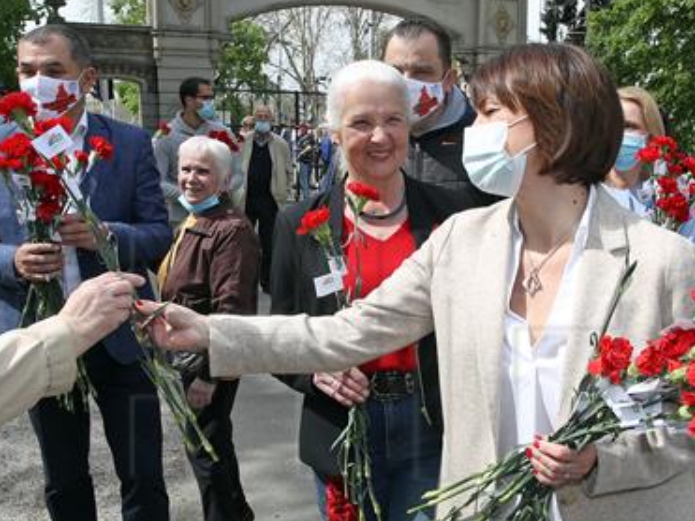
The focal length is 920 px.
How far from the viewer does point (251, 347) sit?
2.56 metres

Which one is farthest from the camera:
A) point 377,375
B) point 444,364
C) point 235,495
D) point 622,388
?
point 235,495

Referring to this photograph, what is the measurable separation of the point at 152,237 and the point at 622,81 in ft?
82.5

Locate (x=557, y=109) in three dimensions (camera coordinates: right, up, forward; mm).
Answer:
(478, 340, 2201)

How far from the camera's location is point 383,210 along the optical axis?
2.95 meters

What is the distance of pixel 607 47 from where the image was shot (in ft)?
86.2

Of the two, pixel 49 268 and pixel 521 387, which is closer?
pixel 521 387

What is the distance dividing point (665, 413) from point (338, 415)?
1150 millimetres

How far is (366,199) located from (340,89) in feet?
1.16

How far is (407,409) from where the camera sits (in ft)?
9.09

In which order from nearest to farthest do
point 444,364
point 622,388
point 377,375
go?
point 622,388 < point 444,364 < point 377,375

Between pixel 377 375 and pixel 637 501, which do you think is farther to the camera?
pixel 377 375

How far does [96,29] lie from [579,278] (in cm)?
2229

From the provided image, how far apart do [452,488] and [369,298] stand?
611 mm

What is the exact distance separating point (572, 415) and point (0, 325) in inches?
100.0

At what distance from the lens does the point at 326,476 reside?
9.43 ft

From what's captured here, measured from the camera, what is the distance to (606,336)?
1.98 meters

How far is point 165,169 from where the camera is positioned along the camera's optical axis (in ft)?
28.5

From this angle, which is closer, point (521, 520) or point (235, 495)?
point (521, 520)

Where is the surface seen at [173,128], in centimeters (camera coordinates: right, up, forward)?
(-173, 129, 918)

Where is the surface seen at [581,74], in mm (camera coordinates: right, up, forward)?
(535, 423, 2222)

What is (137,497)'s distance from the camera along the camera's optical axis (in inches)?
142

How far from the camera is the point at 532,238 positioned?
7.77 ft
